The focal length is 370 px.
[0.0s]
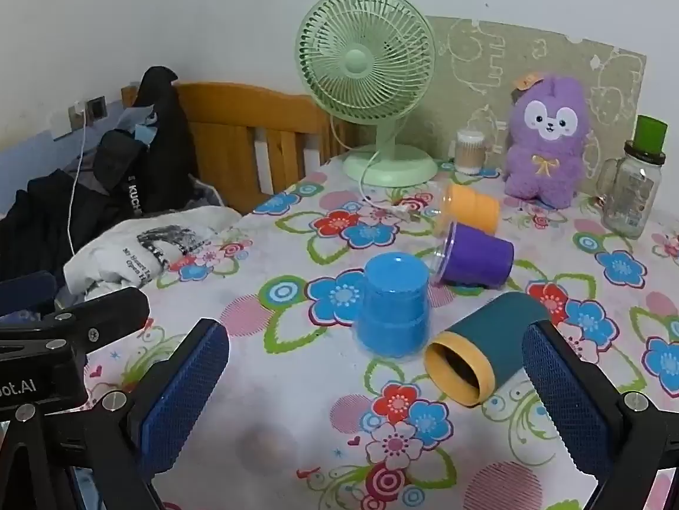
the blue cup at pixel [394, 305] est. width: 2.3in
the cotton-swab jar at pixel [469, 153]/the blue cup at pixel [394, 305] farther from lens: the cotton-swab jar
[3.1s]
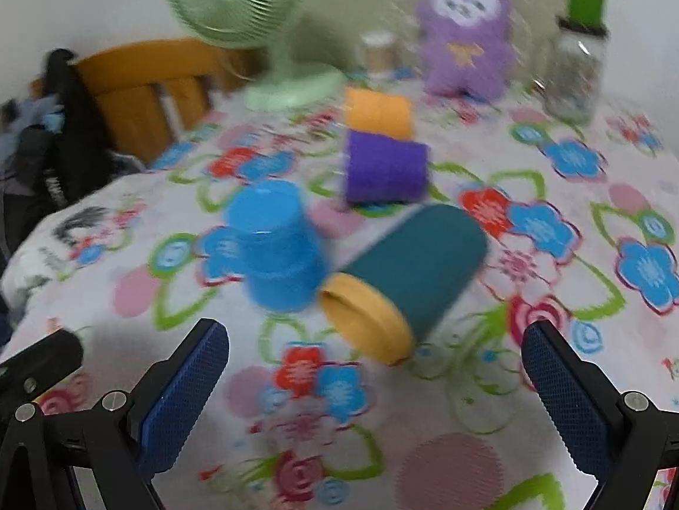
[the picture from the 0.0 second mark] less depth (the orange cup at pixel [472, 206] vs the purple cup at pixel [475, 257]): the purple cup
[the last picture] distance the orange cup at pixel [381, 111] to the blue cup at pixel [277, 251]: 8.3in
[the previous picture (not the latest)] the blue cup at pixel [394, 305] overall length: 3.6in
